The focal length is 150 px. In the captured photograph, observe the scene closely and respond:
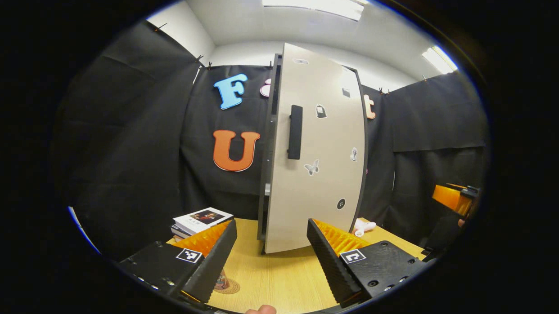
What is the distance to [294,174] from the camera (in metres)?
0.35

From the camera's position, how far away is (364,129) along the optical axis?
1.540ft

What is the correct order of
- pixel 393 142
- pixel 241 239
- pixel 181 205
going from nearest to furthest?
pixel 241 239
pixel 181 205
pixel 393 142

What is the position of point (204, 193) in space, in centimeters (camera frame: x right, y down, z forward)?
(-49.4, 27.5, 82.4)

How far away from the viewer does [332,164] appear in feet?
1.31

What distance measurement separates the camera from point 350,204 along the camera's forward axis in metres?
0.44

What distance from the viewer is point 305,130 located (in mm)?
365

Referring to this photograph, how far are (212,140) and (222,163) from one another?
0.18 meters

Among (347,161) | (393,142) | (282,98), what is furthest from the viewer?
(393,142)

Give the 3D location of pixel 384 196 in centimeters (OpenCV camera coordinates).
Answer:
(85.7, 36.2, 90.4)

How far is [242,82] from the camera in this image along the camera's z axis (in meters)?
0.96

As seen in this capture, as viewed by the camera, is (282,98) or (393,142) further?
(393,142)

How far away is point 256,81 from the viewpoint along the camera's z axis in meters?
0.99

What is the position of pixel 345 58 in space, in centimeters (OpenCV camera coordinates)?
(78.1, -130.5, 115.7)

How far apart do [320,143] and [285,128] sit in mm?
113

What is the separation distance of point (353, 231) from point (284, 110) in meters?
0.68

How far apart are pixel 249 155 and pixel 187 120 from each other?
1.674 feet

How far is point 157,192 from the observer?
0.60m

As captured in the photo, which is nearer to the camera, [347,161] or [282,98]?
[282,98]

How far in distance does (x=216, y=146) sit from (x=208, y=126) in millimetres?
174

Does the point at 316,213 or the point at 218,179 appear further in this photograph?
the point at 218,179

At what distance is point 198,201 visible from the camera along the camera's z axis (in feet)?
2.66

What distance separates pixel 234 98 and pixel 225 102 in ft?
0.24
